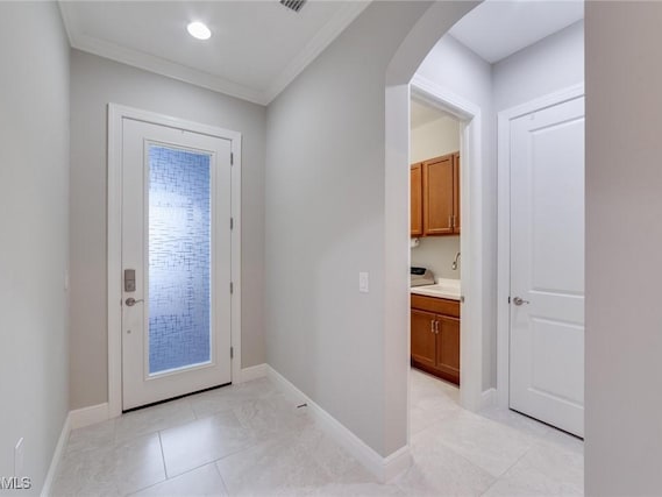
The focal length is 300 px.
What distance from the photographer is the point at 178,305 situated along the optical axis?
2559 mm

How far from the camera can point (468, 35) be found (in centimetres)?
223

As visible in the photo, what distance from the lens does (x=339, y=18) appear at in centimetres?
195

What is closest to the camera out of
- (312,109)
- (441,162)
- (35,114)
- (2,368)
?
(2,368)

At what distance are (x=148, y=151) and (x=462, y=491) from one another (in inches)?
123

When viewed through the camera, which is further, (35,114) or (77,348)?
(77,348)

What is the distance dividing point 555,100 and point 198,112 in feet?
9.32

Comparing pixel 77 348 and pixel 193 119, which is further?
pixel 193 119

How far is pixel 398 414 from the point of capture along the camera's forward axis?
1.75 meters

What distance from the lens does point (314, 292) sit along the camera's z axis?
7.55 feet

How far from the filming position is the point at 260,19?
200 cm

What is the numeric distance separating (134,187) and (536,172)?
312 centimetres

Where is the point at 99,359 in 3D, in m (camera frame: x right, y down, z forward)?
(-1.75, 0.83, 2.20)

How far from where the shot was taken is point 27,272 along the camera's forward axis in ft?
3.98

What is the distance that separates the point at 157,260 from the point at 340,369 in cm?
173

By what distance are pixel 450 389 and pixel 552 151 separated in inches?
84.4

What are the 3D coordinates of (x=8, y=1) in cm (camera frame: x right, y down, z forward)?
(-117, -89, 104)

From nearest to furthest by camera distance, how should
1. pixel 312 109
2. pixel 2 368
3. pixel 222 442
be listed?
pixel 2 368 → pixel 222 442 → pixel 312 109

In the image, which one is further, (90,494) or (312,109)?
(312,109)

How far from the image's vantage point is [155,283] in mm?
2439

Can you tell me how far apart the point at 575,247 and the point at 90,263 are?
3477mm

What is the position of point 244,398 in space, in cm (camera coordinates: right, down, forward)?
(-75, 129, 254)

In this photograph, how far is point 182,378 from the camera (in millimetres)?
2546
